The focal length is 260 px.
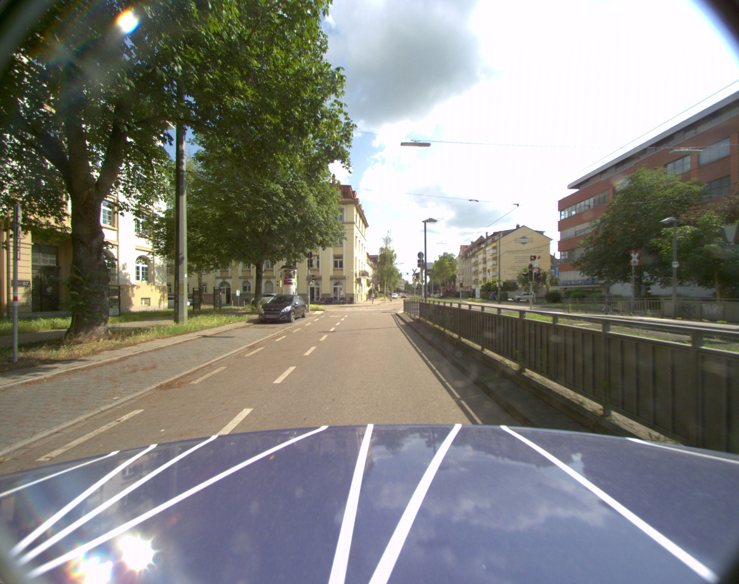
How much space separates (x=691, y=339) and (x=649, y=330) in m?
2.03

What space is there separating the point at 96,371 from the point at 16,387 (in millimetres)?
1061

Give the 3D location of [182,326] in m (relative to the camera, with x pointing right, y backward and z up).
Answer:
(-7.96, -10.95, -1.31)

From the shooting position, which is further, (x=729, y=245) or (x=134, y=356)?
(x=729, y=245)

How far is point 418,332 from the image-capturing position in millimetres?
9708

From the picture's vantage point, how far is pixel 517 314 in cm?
1784

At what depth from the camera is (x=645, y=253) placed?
23.3m

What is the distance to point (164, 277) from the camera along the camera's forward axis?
24.8m

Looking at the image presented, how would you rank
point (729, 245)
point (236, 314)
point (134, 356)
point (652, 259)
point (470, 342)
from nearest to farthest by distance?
1. point (470, 342)
2. point (134, 356)
3. point (729, 245)
4. point (236, 314)
5. point (652, 259)

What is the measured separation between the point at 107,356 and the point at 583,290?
183 feet

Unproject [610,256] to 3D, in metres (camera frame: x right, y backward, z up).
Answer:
(24.86, -26.97, 4.01)

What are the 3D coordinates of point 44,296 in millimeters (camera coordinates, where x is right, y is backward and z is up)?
(-20320, -16133, -91)

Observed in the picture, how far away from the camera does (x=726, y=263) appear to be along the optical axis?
14882 millimetres

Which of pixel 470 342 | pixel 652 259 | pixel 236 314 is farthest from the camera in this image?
pixel 652 259

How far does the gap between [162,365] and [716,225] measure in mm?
28323

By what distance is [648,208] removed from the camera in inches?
880

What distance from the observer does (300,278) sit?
129 ft

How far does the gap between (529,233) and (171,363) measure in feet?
242

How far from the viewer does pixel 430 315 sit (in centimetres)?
1005

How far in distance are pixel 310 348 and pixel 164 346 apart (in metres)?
4.49

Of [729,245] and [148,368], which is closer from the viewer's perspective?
[148,368]

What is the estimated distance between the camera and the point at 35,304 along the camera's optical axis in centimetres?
1571

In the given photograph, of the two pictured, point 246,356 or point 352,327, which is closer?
point 246,356
